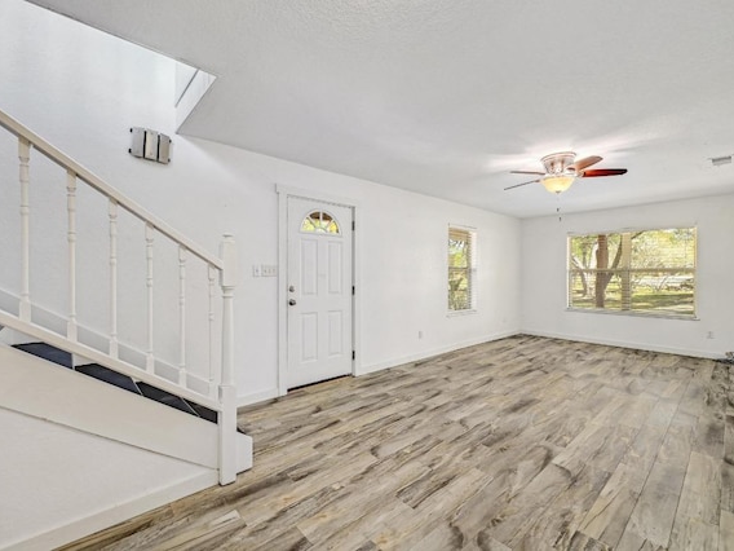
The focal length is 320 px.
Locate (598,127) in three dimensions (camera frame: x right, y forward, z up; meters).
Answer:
(1.86, 2.62, 1.19)

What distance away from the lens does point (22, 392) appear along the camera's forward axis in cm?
132

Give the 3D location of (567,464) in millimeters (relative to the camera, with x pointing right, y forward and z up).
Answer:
(1324, 2146, -1252)

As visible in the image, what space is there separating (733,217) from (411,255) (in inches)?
182

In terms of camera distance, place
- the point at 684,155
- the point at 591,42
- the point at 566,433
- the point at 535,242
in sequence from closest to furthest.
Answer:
the point at 591,42 < the point at 566,433 < the point at 684,155 < the point at 535,242

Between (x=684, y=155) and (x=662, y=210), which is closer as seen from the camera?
(x=684, y=155)

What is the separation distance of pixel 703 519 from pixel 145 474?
2.91 meters

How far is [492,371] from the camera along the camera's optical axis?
4.16 metres

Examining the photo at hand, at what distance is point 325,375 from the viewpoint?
12.1 ft

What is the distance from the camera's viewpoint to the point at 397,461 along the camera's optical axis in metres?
2.16

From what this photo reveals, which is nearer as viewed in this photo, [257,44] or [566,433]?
[257,44]

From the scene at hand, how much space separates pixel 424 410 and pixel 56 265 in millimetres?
3074

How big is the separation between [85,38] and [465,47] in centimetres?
270

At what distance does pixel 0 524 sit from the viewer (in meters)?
1.31

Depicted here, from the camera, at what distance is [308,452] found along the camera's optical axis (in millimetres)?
2245

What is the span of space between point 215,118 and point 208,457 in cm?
237

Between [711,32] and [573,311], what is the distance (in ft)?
17.6

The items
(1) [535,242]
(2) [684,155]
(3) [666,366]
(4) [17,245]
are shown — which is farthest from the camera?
(1) [535,242]

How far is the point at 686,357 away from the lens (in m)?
4.92

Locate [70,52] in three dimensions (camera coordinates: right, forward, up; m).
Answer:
(-2.12, 2.23, 1.59)

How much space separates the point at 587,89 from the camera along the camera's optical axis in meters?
2.10

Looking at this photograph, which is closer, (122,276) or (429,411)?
(122,276)

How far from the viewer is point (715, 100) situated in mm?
2210
